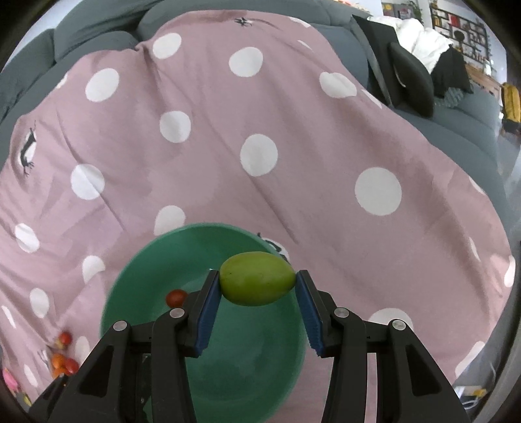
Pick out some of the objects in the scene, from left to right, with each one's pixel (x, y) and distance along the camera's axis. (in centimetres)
- red cherry tomato: [176, 298], 20.8 cm
- green round plate: [253, 359], 16.8 cm

